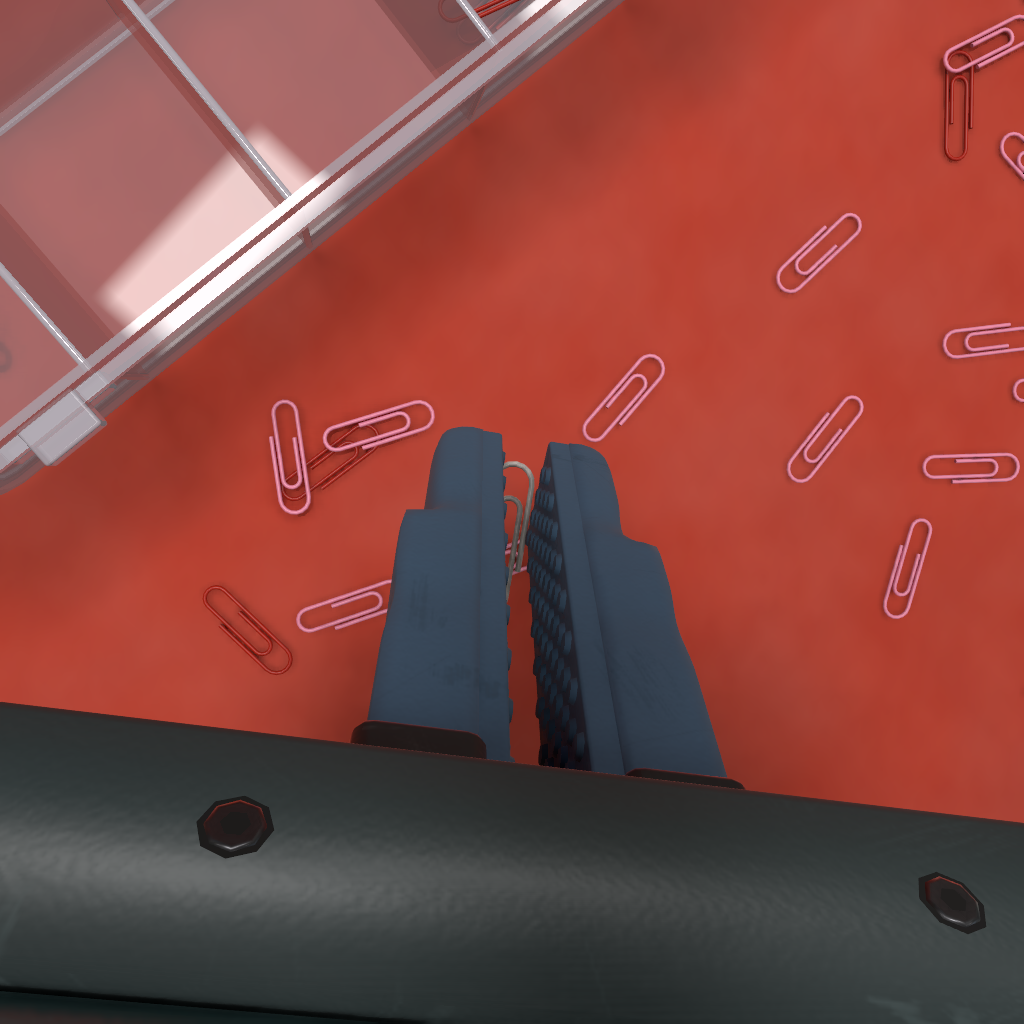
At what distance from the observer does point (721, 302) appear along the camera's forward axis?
0.734ft

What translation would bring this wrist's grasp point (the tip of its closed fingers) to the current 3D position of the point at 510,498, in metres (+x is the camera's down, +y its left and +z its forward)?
(0.002, 0.001, 0.004)

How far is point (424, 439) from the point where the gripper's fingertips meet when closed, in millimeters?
69

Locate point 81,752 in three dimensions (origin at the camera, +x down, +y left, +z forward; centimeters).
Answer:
(1.6, 2.9, 6.0)

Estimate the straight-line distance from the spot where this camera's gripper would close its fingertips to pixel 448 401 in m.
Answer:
0.07

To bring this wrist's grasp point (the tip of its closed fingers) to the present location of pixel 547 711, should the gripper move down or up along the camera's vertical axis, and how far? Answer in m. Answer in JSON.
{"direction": "down", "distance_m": 0.030}

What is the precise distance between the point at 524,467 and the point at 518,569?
1.8 cm

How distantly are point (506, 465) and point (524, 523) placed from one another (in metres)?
0.01

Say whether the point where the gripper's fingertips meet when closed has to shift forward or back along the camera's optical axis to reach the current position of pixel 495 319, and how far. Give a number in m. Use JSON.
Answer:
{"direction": "forward", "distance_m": 0.064}

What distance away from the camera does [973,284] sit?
0.760ft

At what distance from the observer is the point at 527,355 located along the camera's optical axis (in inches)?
8.61

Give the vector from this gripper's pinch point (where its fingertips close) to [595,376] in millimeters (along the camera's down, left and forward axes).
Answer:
(-30, -21, 68)

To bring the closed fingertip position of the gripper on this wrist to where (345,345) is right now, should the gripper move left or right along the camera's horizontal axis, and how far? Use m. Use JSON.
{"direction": "left", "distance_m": 0.041}

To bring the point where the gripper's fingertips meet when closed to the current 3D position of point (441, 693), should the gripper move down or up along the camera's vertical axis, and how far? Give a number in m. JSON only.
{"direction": "down", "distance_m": 0.023}

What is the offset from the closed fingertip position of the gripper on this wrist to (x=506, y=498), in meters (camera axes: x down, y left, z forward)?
(0.002, 0.001, 0.004)

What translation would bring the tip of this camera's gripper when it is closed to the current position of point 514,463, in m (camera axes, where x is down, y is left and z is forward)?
(-0.004, 0.000, 0.004)

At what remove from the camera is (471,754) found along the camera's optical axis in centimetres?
7.9

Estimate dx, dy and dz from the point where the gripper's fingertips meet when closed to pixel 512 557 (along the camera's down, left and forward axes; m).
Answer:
(0.013, 0.000, 0.004)

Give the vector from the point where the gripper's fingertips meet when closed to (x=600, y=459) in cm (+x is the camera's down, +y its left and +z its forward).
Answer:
(-0.4, -1.4, -0.8)
